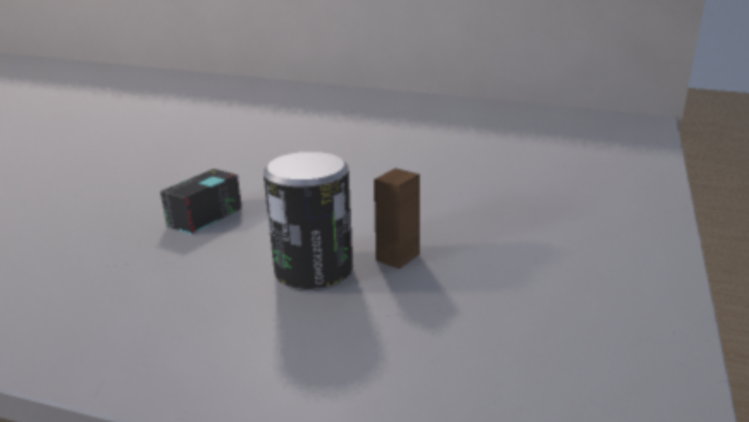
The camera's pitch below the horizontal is 25 degrees.
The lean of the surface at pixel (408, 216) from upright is 0 degrees.
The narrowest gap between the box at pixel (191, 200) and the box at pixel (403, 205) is 199 millimeters.
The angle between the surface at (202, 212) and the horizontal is 90 degrees.
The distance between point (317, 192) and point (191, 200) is 201 millimeters.
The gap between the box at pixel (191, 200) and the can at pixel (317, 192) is 123 millimeters.
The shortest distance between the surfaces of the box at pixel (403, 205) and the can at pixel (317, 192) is 24 millimeters.
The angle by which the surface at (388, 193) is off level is 89 degrees.
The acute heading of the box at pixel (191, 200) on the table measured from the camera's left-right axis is 57 degrees.
